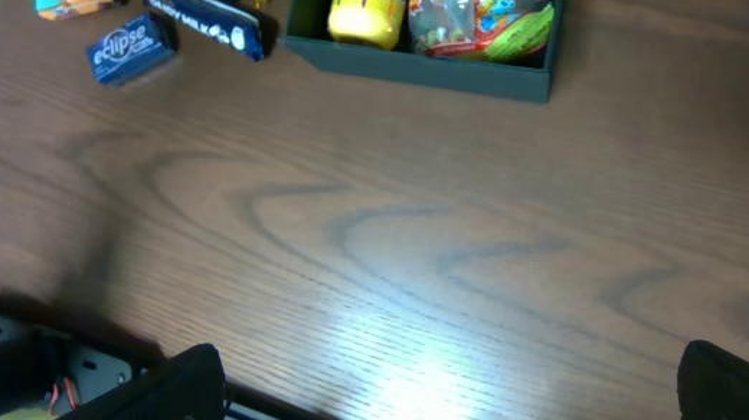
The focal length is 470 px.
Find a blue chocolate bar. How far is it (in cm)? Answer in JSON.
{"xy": [136, 46], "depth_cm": 43.2}
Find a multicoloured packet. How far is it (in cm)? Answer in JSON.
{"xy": [481, 9], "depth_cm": 35.9}
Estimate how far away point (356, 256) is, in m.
0.409
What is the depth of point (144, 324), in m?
0.445
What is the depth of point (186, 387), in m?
0.082
